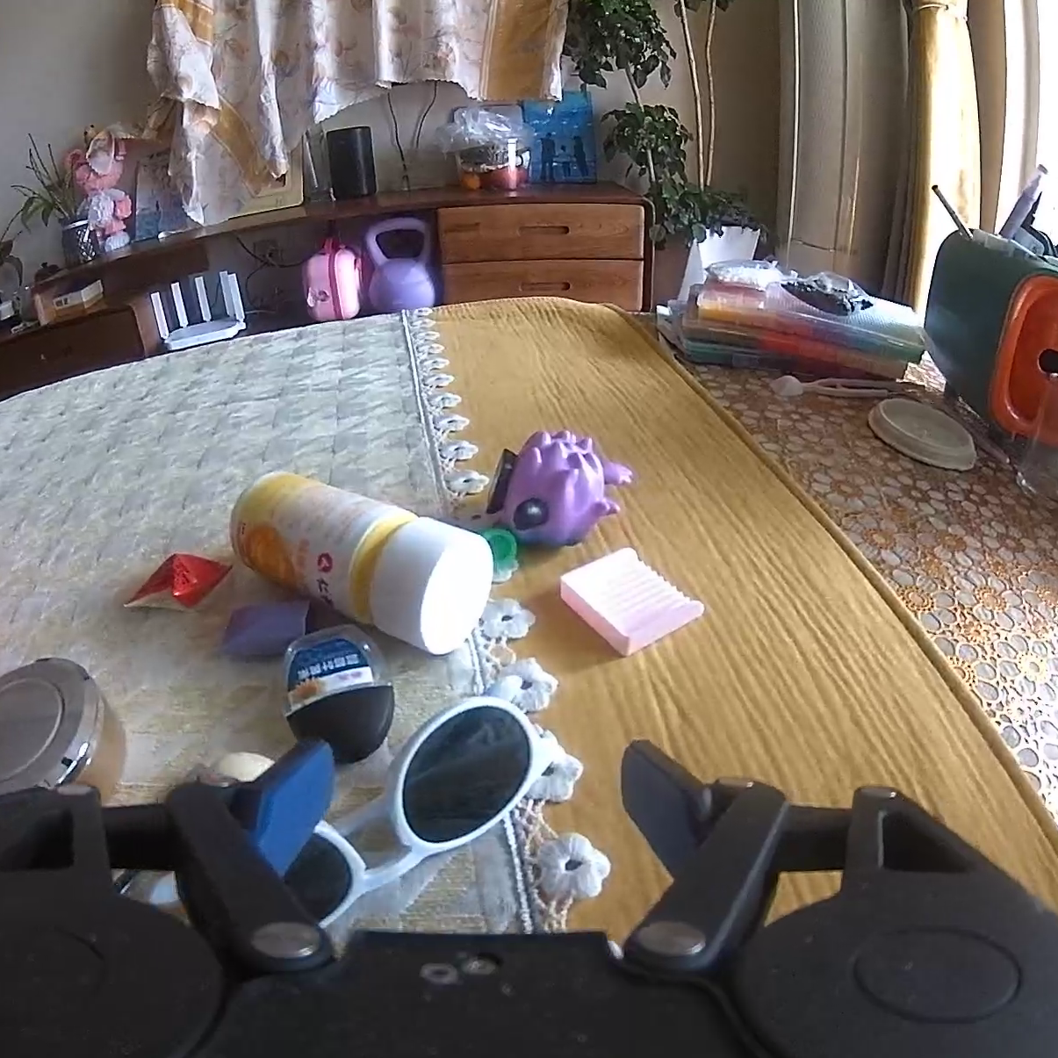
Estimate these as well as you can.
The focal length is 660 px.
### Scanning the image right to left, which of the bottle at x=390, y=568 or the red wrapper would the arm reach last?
the red wrapper

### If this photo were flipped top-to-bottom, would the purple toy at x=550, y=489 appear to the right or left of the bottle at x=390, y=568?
right

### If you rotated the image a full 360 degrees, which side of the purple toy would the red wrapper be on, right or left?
left

